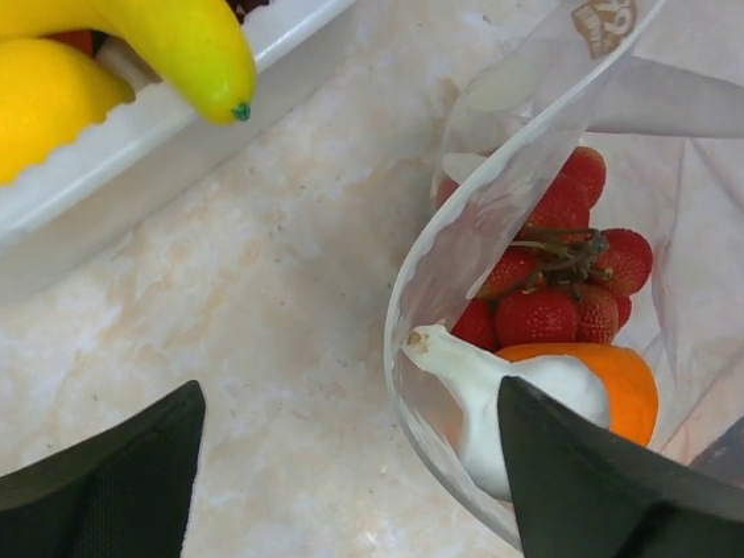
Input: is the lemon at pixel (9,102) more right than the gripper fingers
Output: No.
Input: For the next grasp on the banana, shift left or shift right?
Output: Left.
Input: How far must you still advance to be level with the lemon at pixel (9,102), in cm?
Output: 10.7 centimeters.
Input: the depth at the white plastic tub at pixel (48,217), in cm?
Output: 18.4 centimeters.
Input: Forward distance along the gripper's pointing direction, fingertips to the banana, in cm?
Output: 6.8 centimeters.
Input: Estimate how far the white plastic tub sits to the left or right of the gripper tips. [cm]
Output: 10.0 centimeters to the left.
